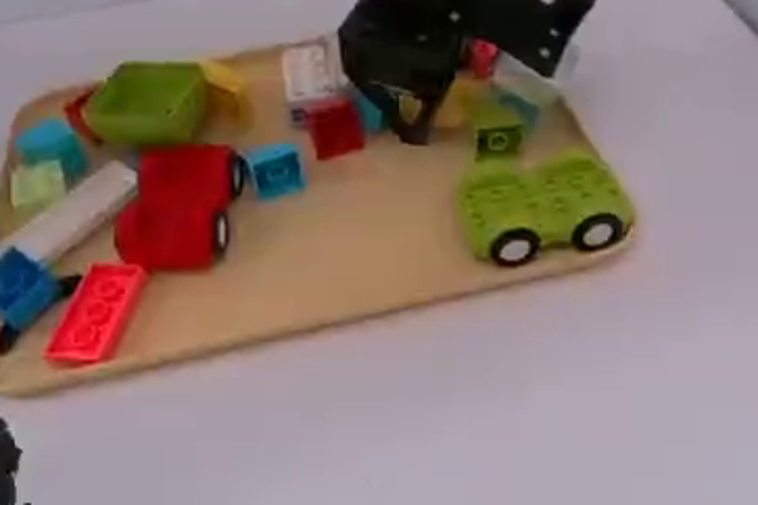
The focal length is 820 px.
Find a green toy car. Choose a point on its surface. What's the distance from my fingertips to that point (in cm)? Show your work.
Where the fingertips would meet: at (407, 453), depth ≈ 9.5 cm
Green toy car: at (569, 201), depth ≈ 46.6 cm
Forward = object depth - fingertip depth = 46.6 - 9.5 = 37.1 cm
Right of the fingertips ≈ 9.4 cm
Down from the fingertips ≈ -0.8 cm
Total distance = sqrt(forward^2 + right^2 + down^2) = sqrt(37.1^2 + 9.4^2 + (-0.8)^2) = 38.3 cm
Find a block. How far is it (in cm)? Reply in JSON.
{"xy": [86, 337], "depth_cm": 43.2}
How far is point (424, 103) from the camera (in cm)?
50.8
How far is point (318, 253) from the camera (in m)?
0.482
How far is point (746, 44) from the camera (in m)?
0.618
